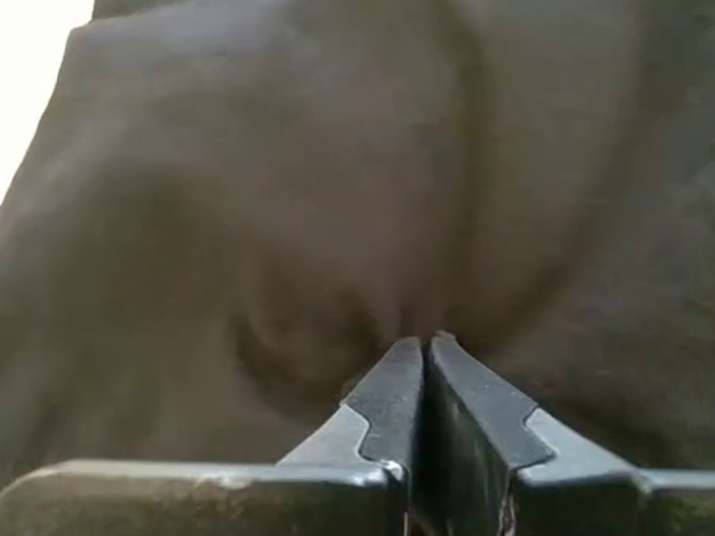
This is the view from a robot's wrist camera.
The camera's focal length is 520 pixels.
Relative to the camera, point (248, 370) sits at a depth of twelve centimetres.
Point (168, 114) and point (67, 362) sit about seven centimetres from each other.
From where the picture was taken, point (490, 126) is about twelve centimetres away.
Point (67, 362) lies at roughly twelve centimetres from the camera.
